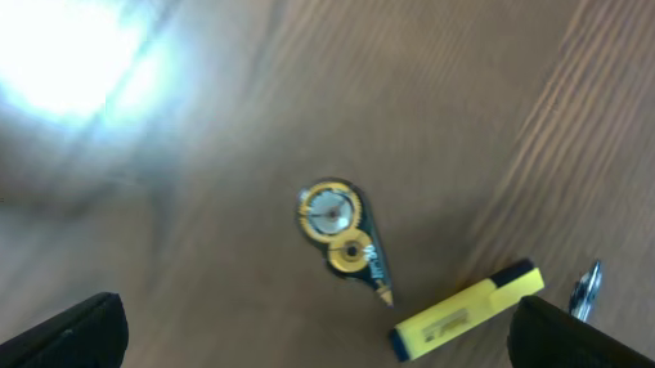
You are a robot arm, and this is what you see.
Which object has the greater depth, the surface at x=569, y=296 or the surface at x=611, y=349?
surface at x=569, y=296
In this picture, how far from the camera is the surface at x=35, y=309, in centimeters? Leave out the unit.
25.4
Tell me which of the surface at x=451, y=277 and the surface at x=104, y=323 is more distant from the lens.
surface at x=451, y=277
